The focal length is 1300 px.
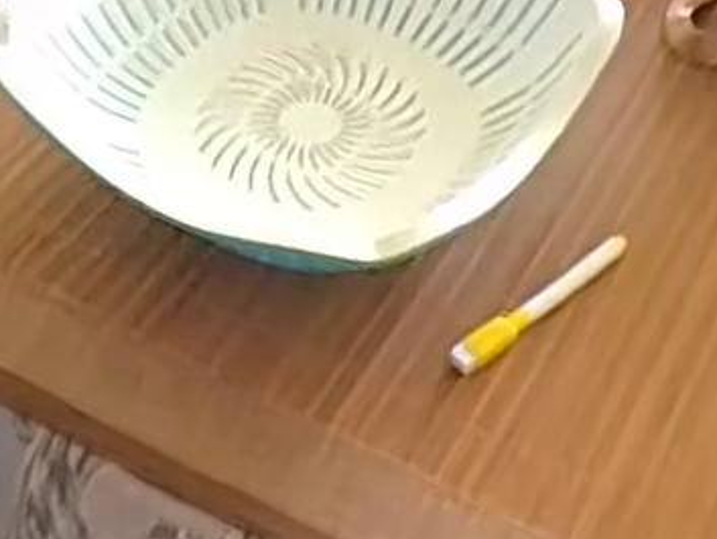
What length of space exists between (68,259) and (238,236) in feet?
0.40

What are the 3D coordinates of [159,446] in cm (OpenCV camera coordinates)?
(-8.7, 7.7, 57.7)

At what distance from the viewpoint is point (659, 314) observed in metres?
0.63

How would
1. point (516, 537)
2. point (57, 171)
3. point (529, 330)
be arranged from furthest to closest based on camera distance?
point (57, 171) > point (529, 330) > point (516, 537)

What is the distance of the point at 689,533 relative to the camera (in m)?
0.56

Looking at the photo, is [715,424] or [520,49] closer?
[715,424]

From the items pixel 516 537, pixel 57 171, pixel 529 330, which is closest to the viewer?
pixel 516 537

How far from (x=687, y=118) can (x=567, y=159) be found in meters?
0.08

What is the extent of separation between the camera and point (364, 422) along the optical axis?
0.59m

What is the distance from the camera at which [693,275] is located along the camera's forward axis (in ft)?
2.11

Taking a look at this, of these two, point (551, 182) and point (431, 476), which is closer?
point (431, 476)

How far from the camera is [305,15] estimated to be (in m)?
0.74

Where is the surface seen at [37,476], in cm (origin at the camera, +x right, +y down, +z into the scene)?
(-14.8, 9.5, 60.9)

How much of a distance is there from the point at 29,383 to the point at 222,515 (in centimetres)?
11.3

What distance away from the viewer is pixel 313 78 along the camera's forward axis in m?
0.71

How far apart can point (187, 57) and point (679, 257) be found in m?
0.28

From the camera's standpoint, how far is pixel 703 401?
0.60 metres

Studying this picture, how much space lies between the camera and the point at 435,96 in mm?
704

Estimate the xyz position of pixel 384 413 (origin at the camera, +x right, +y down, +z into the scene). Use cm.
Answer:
(1.2, 6.4, 59.0)

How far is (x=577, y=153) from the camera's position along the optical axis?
700mm

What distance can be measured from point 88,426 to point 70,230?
0.12 metres

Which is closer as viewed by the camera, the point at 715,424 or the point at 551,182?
the point at 715,424

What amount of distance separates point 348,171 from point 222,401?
5.69 inches
